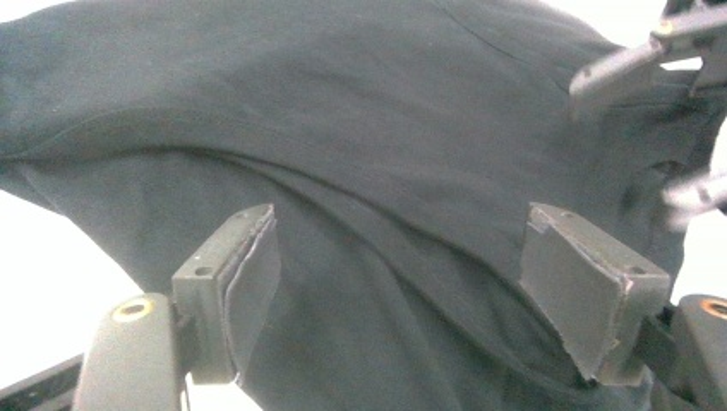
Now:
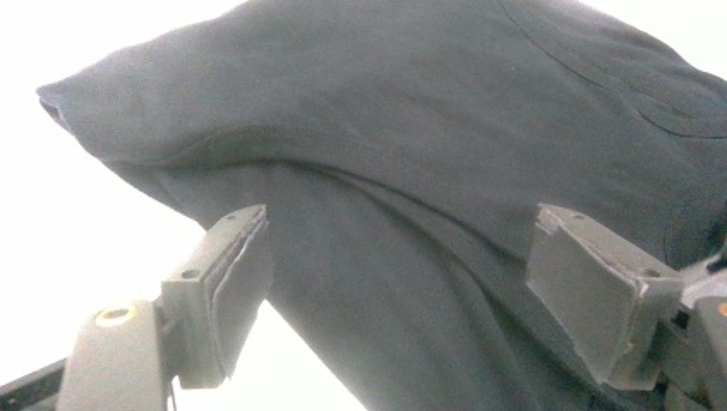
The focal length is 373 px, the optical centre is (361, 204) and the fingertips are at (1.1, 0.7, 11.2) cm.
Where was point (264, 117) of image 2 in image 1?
[150, 100]
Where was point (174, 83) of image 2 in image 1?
[44, 66]
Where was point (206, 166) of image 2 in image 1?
[82, 157]
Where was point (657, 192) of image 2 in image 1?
[574, 160]
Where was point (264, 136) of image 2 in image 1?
[151, 121]
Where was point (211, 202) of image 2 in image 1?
[88, 197]
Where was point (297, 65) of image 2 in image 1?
[194, 46]
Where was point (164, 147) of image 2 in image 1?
[25, 136]
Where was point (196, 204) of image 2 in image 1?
[68, 200]
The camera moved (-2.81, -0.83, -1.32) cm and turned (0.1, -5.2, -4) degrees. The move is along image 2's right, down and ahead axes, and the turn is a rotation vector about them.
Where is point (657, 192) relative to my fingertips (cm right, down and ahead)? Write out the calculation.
In image 1: (574, 160)
Lens distortion: small
Corrected for the turn = (574, 160) rotated by (-0.1, 5.2, 4) degrees = (624, 175)
Shift in x = 624 − 657 = -33 px
Pixels from centre = 624 − 361 = 263 px
Depth = (focal length × move right − pixels from centre × move ahead) ÷ shift = (373 × (-2.81) − 263 × (-1.32)) ÷ (-33) = (-1048.13 − (-347.16)) ÷ (-33) = -700.97 ÷ (-33) = 21.2 cm
Right of the camera ≈ 17.0 cm
Down from the camera ≈ -0.7 cm
Offset = (right, down, depth) − fingertips = (17.0, -0.7, 21.2) − (1.1, 0.7, 11.2) = (15.9, -1.4, 10.0) cm
If I closed now, would that point be between the fingertips? no
